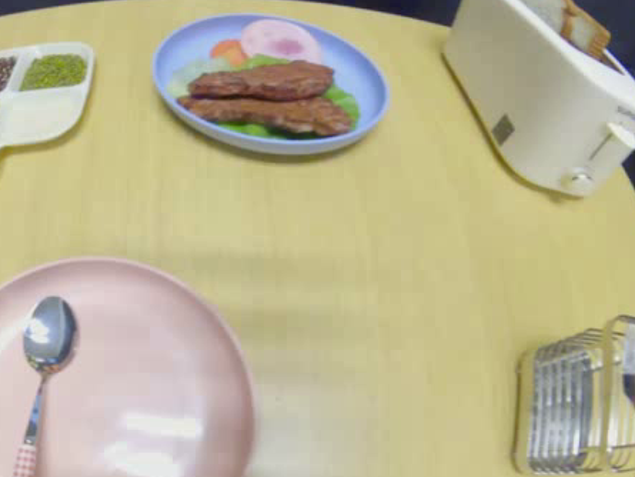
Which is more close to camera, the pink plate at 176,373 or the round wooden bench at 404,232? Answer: pink plate
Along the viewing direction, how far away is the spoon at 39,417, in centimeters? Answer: 21.7
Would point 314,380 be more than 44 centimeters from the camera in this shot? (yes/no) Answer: No
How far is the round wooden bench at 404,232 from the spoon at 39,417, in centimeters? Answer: 30.0
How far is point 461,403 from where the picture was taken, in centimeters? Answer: 29.8
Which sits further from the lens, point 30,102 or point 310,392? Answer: point 30,102
